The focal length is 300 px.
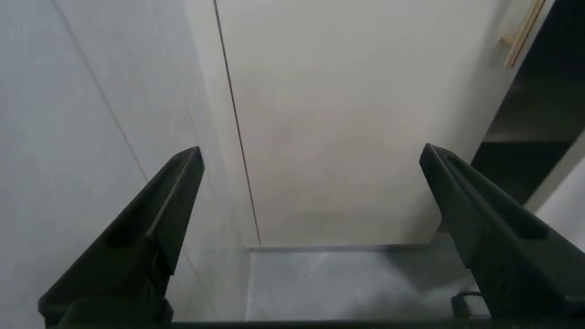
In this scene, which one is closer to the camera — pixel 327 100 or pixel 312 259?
pixel 327 100

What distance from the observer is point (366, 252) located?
0.752 metres

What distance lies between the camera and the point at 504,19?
1.108ft

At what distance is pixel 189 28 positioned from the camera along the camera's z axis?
0.338 metres

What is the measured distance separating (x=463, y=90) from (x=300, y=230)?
403 millimetres

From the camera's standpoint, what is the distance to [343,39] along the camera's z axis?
1.166 feet

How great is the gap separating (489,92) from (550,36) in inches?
3.38

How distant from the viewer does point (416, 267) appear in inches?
28.99

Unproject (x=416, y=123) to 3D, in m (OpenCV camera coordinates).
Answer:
(0.188, -0.066, 0.448)

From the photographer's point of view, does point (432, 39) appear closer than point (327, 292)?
Yes

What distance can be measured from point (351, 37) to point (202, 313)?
0.384 m

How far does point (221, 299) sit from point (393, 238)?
40.5 centimetres

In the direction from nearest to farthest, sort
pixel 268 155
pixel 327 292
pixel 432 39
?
pixel 432 39, pixel 268 155, pixel 327 292

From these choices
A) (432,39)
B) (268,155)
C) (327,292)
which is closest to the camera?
(432,39)

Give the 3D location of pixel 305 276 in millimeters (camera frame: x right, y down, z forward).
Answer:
(34, 266, 721)

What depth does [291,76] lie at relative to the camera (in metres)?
0.391

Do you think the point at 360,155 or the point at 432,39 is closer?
the point at 432,39

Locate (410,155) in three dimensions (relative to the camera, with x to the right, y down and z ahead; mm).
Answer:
(198, -19, 494)

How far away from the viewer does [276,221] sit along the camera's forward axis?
2.021 feet

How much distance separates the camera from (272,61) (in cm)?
37.6

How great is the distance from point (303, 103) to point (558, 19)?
0.309 meters

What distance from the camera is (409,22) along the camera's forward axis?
0.341 metres

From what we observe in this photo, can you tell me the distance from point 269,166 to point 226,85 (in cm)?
16.3
